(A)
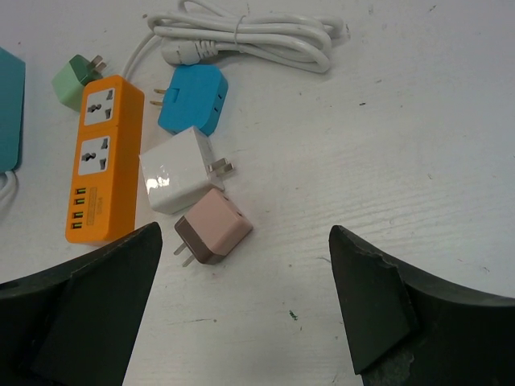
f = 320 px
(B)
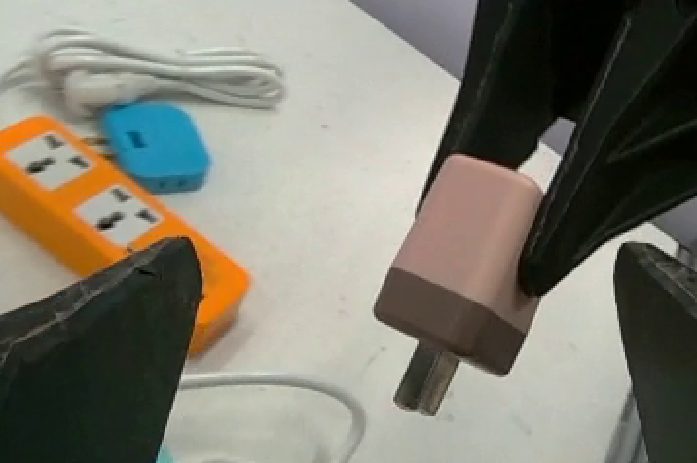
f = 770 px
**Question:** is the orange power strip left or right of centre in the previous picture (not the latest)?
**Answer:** Left

